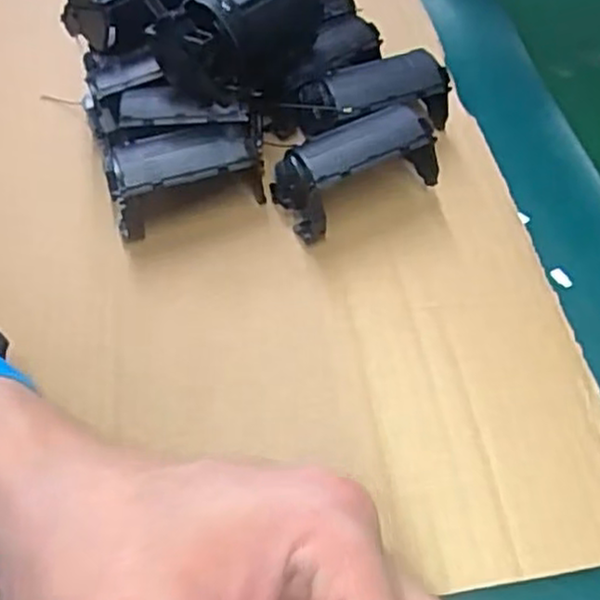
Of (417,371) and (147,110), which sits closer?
(417,371)

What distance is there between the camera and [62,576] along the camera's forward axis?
0.155 meters

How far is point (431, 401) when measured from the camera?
11.03 inches

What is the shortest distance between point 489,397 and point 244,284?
0.390 ft

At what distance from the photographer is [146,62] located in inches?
13.91

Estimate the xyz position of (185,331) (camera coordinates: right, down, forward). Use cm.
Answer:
(-5.0, 1.3, 31.0)

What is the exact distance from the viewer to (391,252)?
0.332 meters

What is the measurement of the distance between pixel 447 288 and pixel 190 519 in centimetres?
18.8

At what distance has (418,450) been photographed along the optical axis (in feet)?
0.885

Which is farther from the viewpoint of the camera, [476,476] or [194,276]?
[194,276]

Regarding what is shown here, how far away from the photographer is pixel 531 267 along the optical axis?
1.046 feet

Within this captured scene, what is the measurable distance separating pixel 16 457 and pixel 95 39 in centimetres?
25.2

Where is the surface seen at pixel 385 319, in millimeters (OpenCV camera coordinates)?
(37, 9, 306)

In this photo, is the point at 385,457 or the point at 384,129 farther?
the point at 384,129

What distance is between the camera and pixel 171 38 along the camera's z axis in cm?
31.7

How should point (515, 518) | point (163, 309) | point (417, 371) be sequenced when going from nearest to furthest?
point (515, 518) < point (417, 371) < point (163, 309)

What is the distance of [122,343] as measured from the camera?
311 millimetres

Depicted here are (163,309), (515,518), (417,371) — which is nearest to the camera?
(515,518)

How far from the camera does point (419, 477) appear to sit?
0.865 ft

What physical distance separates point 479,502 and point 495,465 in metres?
0.016

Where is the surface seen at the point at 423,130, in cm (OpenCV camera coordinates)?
(5.6, -7.6, 31.8)

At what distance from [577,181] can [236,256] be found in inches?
6.92

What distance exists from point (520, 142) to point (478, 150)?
2.7 cm
